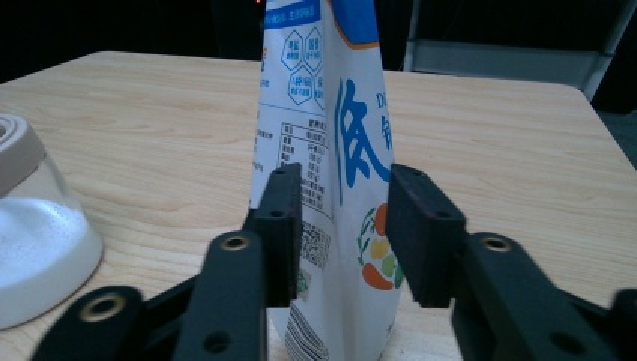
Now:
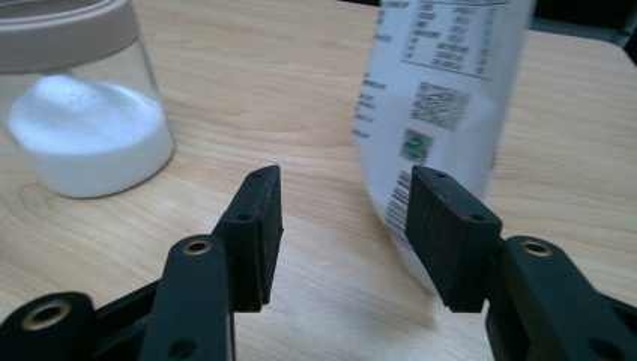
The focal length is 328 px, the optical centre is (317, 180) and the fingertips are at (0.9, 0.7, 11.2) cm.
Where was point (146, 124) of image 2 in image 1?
[66, 241]
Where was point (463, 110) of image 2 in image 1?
[327, 251]
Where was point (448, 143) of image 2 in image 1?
[321, 281]
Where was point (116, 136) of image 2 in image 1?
[28, 264]
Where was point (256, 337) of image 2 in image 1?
out of view
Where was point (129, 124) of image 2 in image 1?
[45, 246]
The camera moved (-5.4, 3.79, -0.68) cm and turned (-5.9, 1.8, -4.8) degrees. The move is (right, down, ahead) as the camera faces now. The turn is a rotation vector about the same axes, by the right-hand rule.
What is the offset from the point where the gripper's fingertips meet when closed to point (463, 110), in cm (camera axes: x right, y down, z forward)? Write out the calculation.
In image 1: (327, 251)
Lens distortion: small
Corrected for the turn = (327, 251) rotated by (5.9, -1.8, 4.8) degrees = (312, 216)
Parallax in x = 312 - 463 = -151 px
Pixels from centre = 312 - 317 = -5 px
Depth = (focal length * move right - pixels from centre * move ahead) / parallax = (328 * (-5.4) - (-5) * (-0.68)) / (-151) = (-1771.2 - 3.4) / (-151) = -1774.6 / (-151) = 11.8 cm
Right of the camera = (x - centre x) * depth / focal length = (463 - 317) * 11.8 / 328 = 5.3 cm
Down from the camera = (y - centre y) * depth / focal length = (110 - 180) * 11.8 / 328 = -2.5 cm
Offset = (right, down, depth) - fingertips = (5.3, -2.5, 11.8) - (0.9, 0.7, 11.2) = (4.4, -3.2, 0.6) cm
Between the fingers? no
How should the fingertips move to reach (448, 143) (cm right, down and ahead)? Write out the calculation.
In image 1: (321, 281)
Lens distortion: small
Corrected for the turn = (321, 281) rotated by (5.9, -1.8, 4.8) degrees = (304, 245)
Parallax in x = 304 - 448 = -144 px
Pixels from centre = 304 - 317 = -13 px
Depth = (focal length * move right - pixels from centre * move ahead) / parallax = (328 * (-5.4) - (-13) * (-0.68)) / (-144) = (-1771.2 - 8.84) / (-144) = -1780.04 / (-144) = 12.4 cm
Right of the camera = (x - centre x) * depth / focal length = (448 - 317) * 12.4 / 328 = 5.0 cm
Down from the camera = (y - centre y) * depth / focal length = (143 - 180) * 12.4 / 328 = -1.4 cm
Offset = (right, down, depth) - fingertips = (5.0, -1.4, 12.4) - (0.9, 0.7, 11.2) = (4.1, -2.1, 1.2) cm
Between the fingers? no
